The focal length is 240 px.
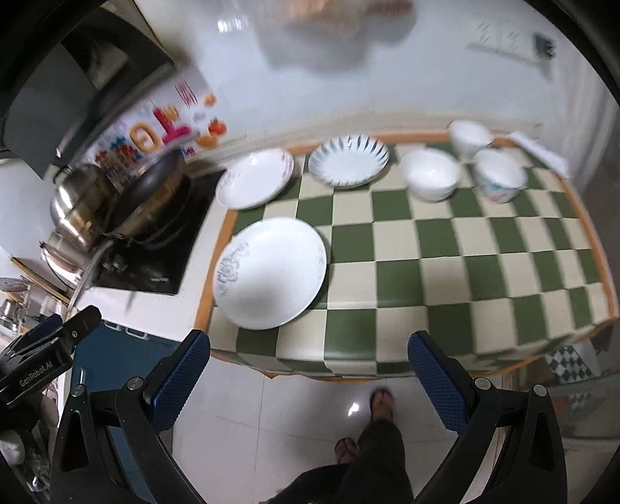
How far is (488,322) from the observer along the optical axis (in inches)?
10.53

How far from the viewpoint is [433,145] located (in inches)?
18.11

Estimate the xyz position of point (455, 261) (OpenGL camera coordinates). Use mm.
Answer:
(231, 2, -327)

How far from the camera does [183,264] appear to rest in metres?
0.49

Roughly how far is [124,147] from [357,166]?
821 mm

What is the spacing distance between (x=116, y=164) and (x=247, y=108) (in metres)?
0.64

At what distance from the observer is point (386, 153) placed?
44.9 centimetres

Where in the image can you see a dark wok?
[152,191]

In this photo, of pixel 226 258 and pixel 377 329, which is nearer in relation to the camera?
pixel 377 329

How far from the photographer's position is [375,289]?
34.8 centimetres

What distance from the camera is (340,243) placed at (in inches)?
15.91

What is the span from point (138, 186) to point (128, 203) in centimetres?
6.2

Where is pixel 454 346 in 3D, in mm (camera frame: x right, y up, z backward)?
(201, -114, -272)

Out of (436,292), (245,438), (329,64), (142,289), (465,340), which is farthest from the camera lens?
(245,438)

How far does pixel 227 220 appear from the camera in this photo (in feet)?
1.71

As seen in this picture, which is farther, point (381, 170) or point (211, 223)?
point (211, 223)

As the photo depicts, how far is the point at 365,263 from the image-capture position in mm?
373

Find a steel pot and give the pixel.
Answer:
(80, 205)

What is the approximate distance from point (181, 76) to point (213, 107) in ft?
0.46
